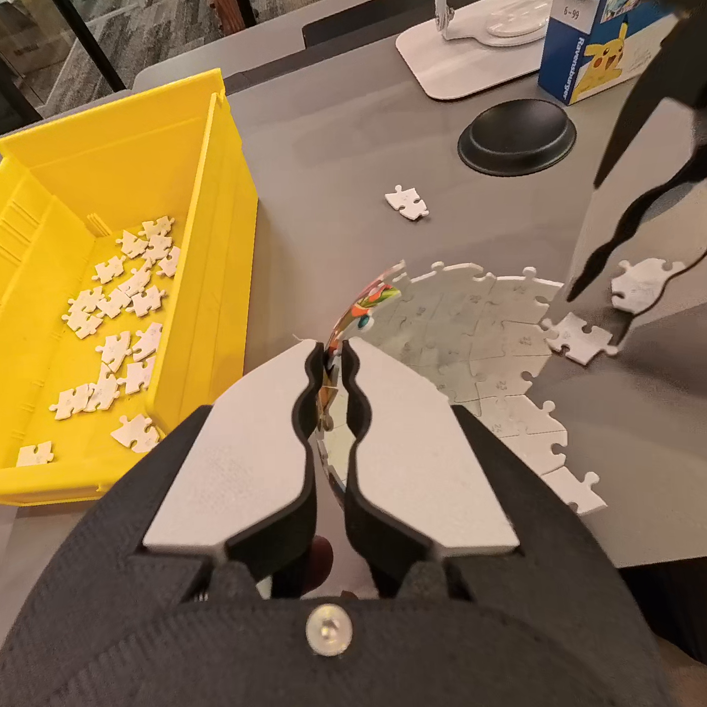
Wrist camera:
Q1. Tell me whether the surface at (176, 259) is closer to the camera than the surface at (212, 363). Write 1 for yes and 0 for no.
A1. 0

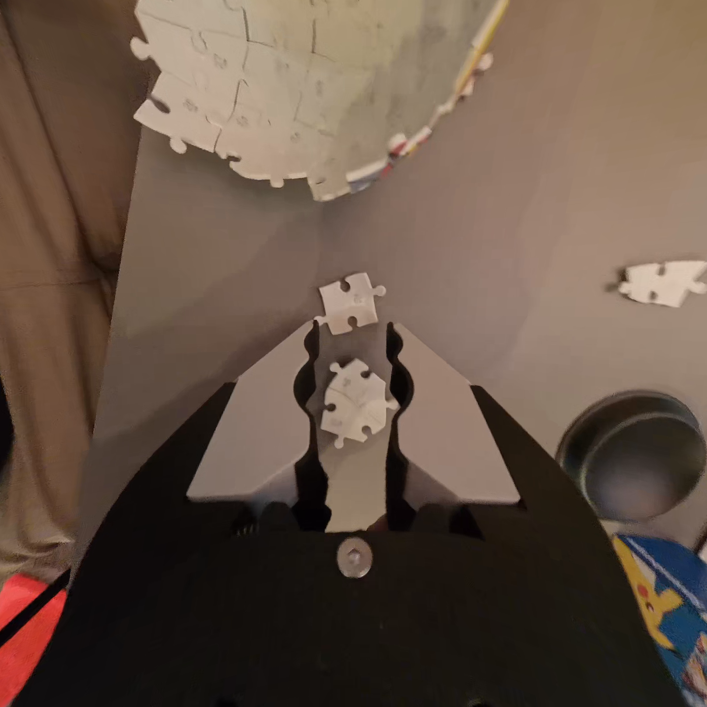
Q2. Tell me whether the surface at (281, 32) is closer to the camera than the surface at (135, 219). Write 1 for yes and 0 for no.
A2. 1

